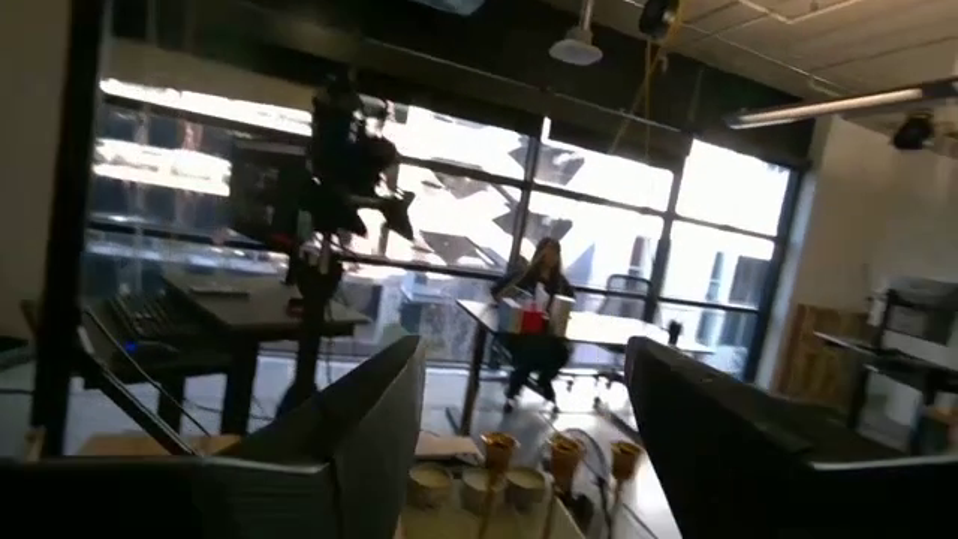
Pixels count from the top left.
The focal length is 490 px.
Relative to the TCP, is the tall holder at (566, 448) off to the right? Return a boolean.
true
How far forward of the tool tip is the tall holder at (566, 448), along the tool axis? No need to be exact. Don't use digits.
two hundred sixty-six millimetres
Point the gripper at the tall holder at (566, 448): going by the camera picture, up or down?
down
